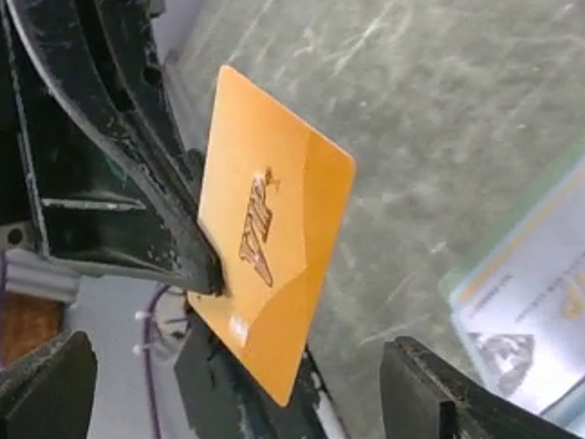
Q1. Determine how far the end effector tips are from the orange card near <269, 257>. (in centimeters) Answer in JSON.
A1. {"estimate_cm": 4.7}

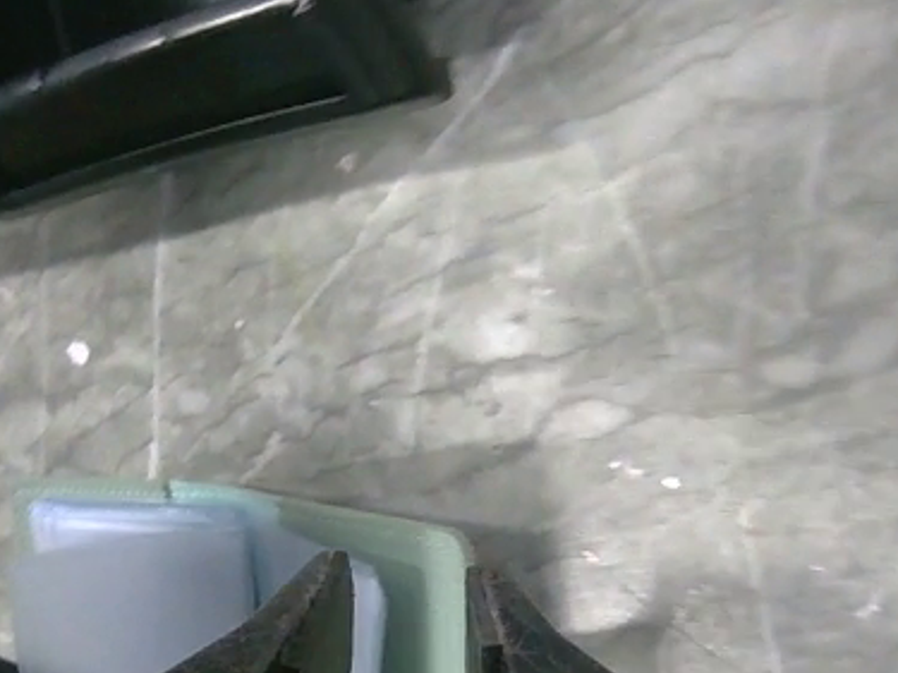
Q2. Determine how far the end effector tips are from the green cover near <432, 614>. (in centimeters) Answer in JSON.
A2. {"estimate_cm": 5.5}

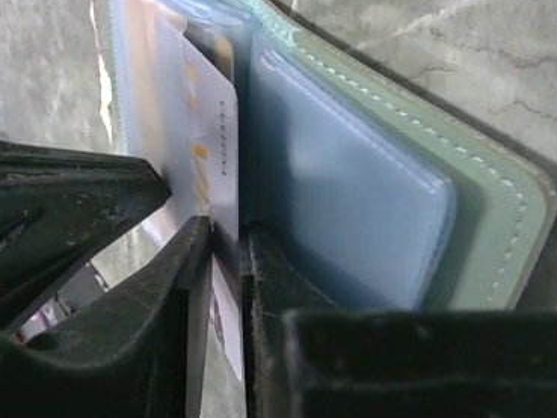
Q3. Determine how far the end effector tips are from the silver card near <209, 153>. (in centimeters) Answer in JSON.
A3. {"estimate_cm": 2.0}

